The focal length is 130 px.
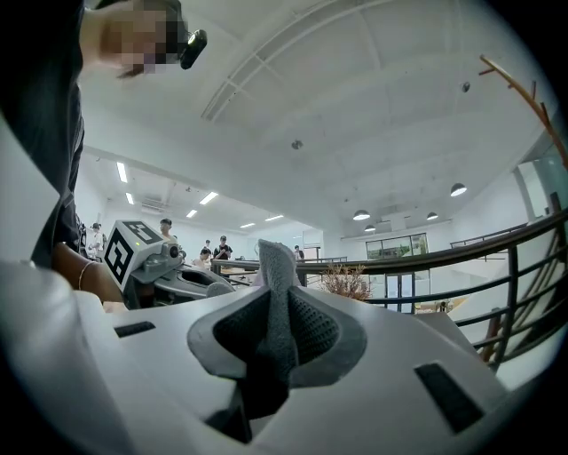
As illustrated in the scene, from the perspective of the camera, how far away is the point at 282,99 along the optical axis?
1.893 meters

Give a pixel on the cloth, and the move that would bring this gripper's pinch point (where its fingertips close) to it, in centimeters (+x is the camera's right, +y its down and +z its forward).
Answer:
(273, 266), offset (0.1, -1.8, 0.0)

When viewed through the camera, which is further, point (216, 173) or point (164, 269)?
point (216, 173)

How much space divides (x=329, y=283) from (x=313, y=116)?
2974 millimetres

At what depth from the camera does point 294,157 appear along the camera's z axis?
3.353 meters

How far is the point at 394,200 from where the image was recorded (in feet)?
16.438

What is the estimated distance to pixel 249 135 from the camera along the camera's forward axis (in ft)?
8.607

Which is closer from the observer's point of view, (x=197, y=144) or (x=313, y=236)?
(x=197, y=144)

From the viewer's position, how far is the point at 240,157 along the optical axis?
252.6 centimetres

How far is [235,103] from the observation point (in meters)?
1.858

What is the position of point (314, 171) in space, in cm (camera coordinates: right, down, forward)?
(101.5, -153.6, 385.8)

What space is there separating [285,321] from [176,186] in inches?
227.88

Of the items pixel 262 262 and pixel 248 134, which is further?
pixel 248 134

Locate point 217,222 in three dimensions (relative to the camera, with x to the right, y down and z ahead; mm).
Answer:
(-3287, -12, 6644)

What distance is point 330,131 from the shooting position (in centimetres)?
257.0

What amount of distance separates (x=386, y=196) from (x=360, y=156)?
2.897m

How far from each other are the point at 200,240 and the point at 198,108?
6.134 metres

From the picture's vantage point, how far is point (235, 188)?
247.6 cm
